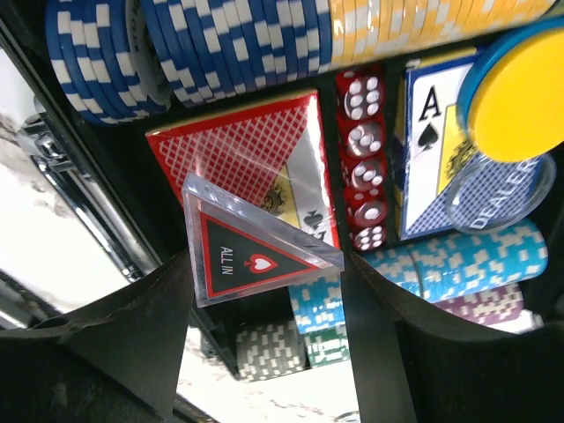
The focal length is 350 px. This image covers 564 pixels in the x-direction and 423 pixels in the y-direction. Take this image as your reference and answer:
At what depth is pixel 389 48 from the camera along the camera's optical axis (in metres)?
0.102

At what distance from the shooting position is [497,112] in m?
0.126

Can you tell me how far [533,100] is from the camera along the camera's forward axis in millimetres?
125

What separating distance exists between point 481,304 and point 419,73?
5.96 inches

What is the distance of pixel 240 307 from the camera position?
21.0 centimetres

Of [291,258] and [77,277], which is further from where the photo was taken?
[77,277]

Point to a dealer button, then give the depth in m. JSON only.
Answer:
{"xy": [498, 199], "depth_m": 0.165}

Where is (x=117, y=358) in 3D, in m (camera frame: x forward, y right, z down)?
(0.075, -0.037, 0.031)

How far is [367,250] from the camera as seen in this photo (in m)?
0.187

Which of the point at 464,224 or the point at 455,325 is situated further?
the point at 464,224

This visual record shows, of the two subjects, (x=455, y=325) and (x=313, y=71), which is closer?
(x=455, y=325)

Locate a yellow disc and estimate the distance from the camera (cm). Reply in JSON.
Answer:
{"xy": [520, 97], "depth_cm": 12.4}

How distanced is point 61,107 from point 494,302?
0.781ft

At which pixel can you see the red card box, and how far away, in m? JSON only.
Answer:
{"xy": [256, 159], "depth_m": 0.136}

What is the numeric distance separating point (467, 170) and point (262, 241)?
99 millimetres

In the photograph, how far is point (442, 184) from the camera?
0.160 metres

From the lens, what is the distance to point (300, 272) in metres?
0.141

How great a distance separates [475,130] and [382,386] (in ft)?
0.325

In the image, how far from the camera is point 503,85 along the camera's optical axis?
0.120 meters

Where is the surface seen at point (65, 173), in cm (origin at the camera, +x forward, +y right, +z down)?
(15.3, -9.8, -1.9)
